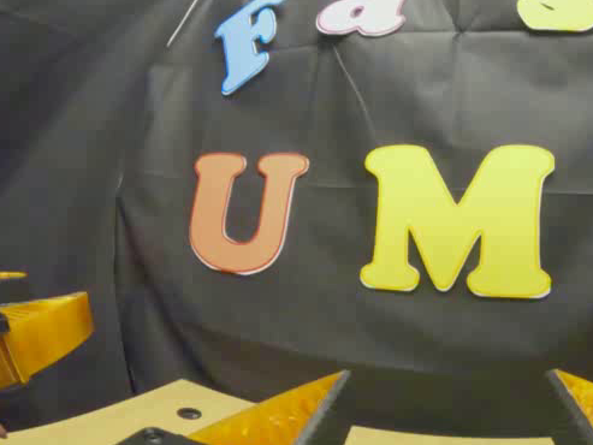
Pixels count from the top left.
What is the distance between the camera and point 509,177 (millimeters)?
605 mm.

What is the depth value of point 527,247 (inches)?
22.7 in.

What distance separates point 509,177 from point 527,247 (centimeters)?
14.8 cm.

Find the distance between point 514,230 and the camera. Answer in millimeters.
591 mm.

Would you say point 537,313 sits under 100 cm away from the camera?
Yes.

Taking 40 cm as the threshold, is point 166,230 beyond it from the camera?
Yes.

